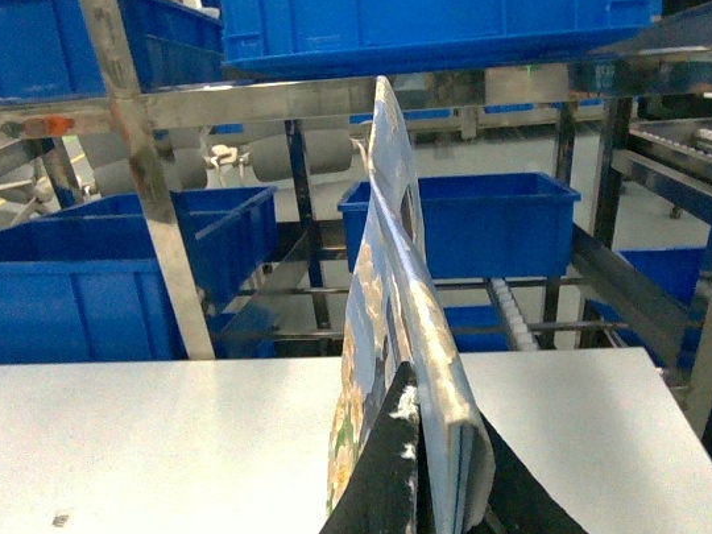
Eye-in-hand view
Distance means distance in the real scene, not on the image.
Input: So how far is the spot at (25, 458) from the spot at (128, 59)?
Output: about 17.5 inches
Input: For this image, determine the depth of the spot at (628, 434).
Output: about 21.0 inches
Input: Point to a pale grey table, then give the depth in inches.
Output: (135, 463), 22.5 inches
